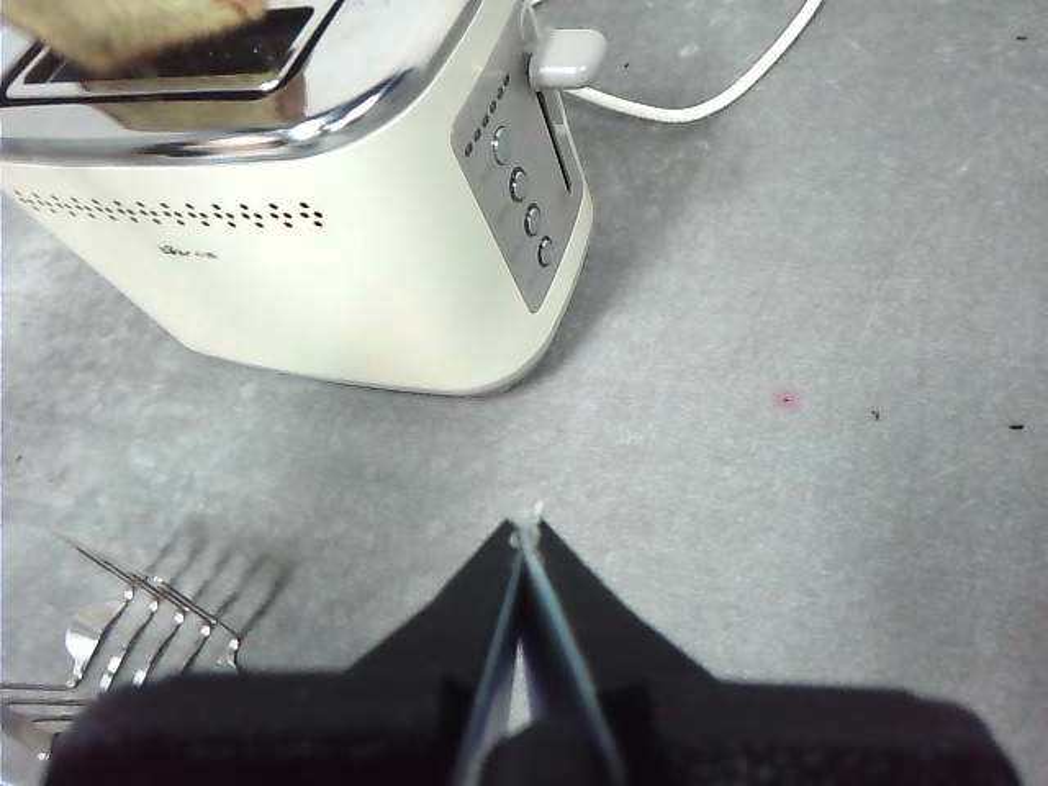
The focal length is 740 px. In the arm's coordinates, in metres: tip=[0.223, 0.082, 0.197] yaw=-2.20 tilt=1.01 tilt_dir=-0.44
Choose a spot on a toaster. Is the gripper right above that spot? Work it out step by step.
Toaster: at (329, 246)
Going straight down, the gripper lands at: (668, 734)
Gap right in the image ≈ -0.095 m
Gap up in the image ≈ 0.148 m
Image right, in the arm's axes = (cos(yaw), sin(yaw)) = (cos(-2.20), sin(-2.20)) = (-0.589, -0.808)
Image up, in the arm's axes = (-sin(yaw), cos(yaw)) = (0.808, -0.589)
Move = gap right * image right + gap up * image up = -0.095 * (-0.589, -0.808) + 0.148 * (0.808, -0.589) = (0.176, -0.010) m
New position = tip + move = (0.223, 0.082) + (0.176, -0.010) = (0.399, 0.072) m
Length of the move = sqrt(0.176^2 + (-0.010)^2) = 0.176 m
Lined up (within 0.02 m)? 0.176 >= 0.02, so no
